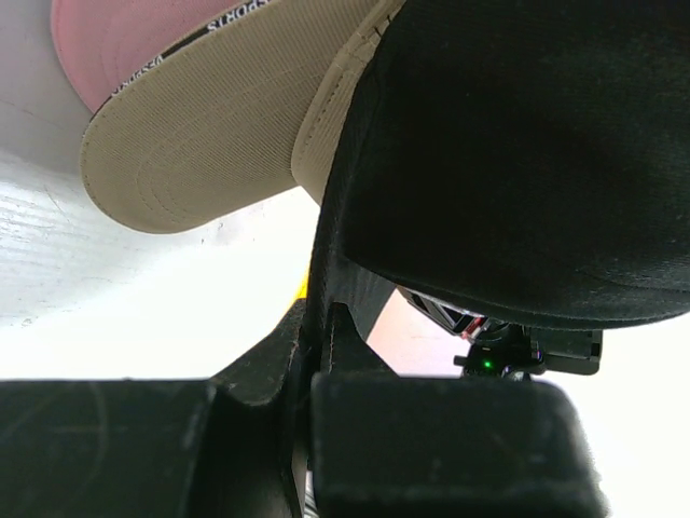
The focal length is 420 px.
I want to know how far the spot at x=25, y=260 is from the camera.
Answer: Approx. 0.175 meters
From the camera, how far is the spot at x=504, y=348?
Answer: Approx. 0.393 meters
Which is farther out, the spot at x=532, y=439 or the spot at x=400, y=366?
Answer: The spot at x=400, y=366
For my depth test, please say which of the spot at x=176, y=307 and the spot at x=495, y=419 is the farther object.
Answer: The spot at x=176, y=307
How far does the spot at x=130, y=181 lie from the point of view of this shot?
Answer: Approx. 0.132 meters
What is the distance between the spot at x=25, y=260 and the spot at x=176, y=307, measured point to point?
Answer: Approx. 0.134 meters
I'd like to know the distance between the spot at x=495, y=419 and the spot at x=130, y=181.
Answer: Approx. 0.132 meters
